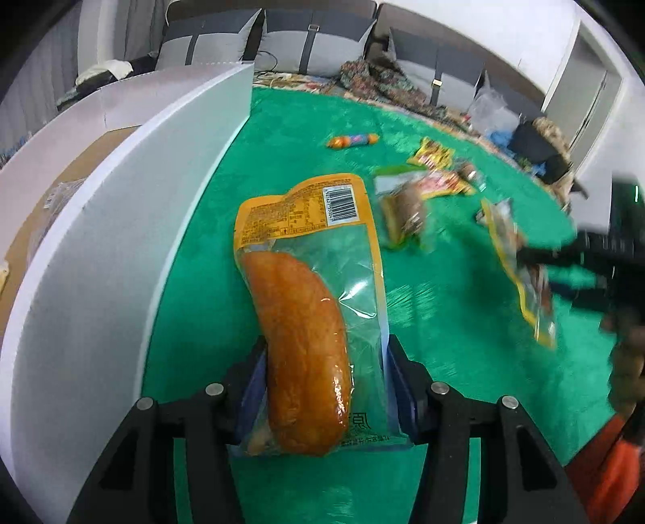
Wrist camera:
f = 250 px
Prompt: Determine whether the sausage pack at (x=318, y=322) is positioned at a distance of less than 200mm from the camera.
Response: Yes.

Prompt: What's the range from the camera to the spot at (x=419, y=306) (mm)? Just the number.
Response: 185

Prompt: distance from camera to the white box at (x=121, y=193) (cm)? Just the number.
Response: 8.6

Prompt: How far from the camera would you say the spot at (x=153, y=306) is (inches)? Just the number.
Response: 5.3

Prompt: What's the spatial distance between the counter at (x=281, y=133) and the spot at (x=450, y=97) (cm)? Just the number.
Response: 122.2

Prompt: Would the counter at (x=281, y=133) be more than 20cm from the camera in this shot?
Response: Yes.

